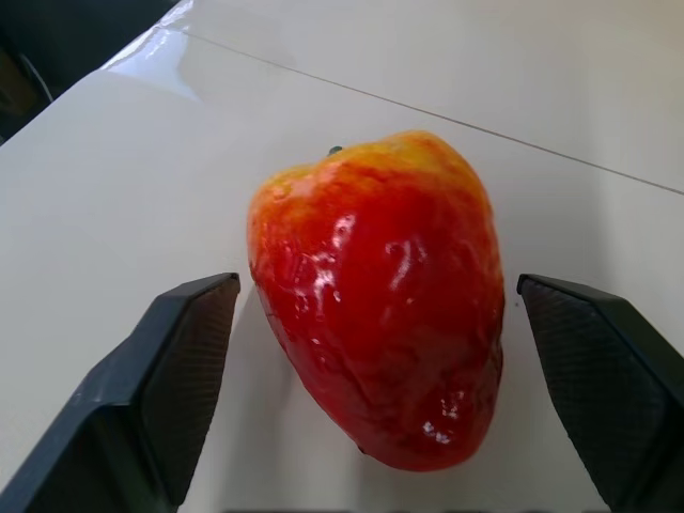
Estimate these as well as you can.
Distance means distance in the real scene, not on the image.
point-to-point distance the point at (x=426, y=331)–the point at (x=400, y=161) = 3.4 cm
spatial distance the point at (x=338, y=181) to the point at (x=332, y=273) = 1.9 cm
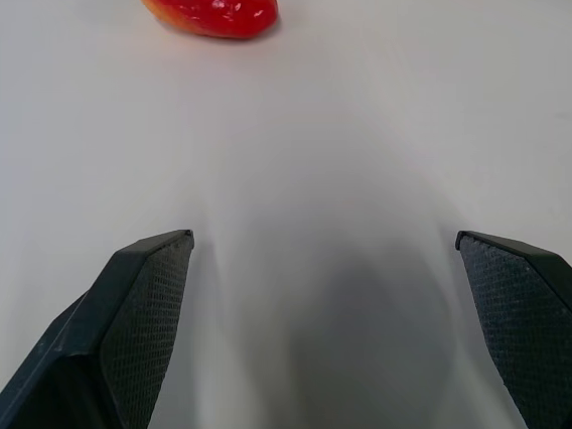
point-to-point distance the point at (x=235, y=1)–the point at (x=294, y=414) = 16.3 cm
spatial distance the point at (x=405, y=263) to the point at (x=472, y=269) = 2.3 cm
